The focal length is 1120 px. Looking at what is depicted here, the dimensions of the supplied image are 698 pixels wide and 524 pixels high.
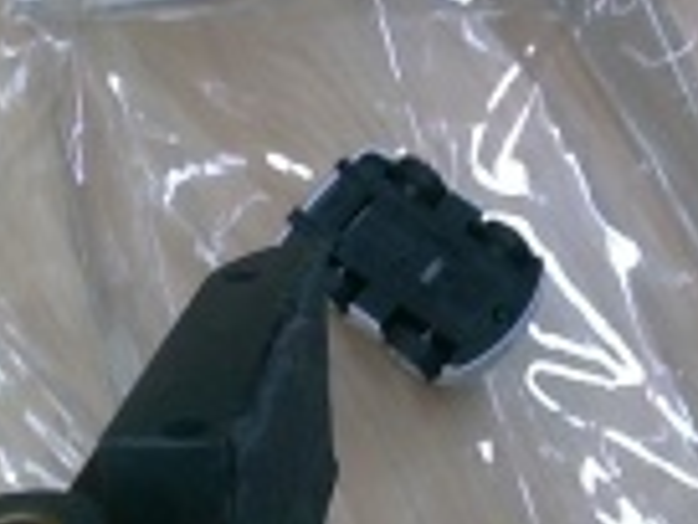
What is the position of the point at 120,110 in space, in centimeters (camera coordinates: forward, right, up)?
(32.6, -6.3, 4.3)

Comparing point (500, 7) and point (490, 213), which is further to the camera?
point (500, 7)

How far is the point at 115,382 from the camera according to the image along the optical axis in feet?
0.97

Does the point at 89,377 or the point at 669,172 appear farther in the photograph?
the point at 669,172

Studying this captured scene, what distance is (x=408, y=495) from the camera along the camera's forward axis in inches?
11.43

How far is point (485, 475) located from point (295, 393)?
8.54 inches

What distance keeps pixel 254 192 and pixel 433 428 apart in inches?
3.28

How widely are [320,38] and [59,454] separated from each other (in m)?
0.14

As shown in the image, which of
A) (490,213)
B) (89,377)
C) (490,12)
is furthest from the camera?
(490,12)

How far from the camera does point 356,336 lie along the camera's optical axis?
1.003 feet

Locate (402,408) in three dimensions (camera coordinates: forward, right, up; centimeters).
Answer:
(29.9, 1.5, -3.9)

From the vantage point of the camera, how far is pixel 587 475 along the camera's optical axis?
0.30 meters

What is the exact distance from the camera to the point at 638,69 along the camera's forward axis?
1.126 feet

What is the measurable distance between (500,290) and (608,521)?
75 mm

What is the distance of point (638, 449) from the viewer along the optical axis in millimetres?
299

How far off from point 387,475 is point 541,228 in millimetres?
85

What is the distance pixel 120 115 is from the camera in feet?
1.07

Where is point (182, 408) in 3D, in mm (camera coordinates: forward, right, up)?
(77, -11, -10)

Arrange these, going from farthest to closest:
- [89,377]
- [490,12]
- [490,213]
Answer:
[490,12]
[490,213]
[89,377]

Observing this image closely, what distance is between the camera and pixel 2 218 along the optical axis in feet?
1.02

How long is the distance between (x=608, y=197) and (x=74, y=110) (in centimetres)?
15.6

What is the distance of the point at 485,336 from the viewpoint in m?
0.26

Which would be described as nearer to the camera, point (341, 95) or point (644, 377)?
point (644, 377)
